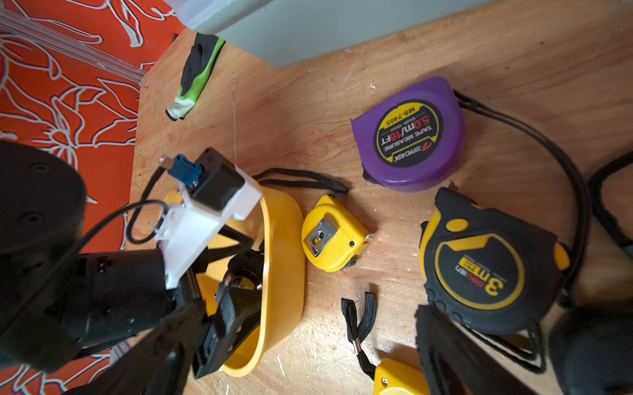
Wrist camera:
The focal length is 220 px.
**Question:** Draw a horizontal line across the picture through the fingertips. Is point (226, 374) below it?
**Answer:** Yep.

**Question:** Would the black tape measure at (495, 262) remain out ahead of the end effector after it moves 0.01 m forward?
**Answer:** Yep.

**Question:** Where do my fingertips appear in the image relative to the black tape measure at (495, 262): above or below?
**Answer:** In the image, the fingertips are below the black tape measure at (495, 262).

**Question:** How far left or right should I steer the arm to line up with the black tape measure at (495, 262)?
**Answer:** 9.3 cm to the right to line up with the black tape measure at (495, 262).

